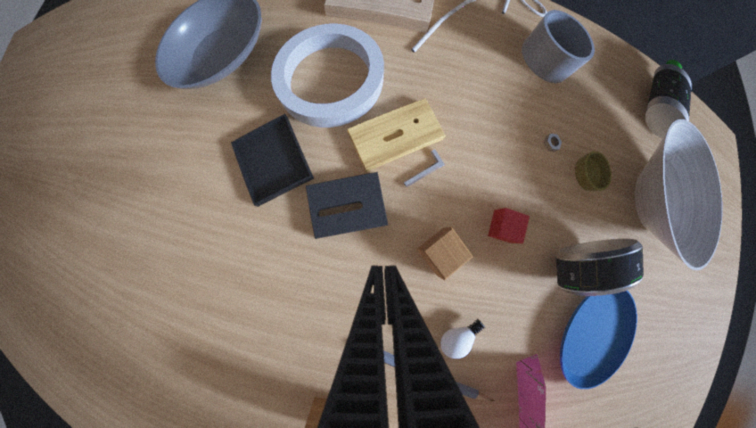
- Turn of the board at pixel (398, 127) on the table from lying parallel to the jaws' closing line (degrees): 25
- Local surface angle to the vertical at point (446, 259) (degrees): 90
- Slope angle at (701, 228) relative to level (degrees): 60
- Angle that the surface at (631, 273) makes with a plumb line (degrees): 88
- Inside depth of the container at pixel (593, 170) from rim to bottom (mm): 14
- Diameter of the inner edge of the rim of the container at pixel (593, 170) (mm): 37
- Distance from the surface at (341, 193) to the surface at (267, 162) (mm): 75
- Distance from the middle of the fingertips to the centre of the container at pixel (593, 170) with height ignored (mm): 238
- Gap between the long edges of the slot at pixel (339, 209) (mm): 7
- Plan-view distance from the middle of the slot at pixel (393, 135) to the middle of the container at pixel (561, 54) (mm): 210
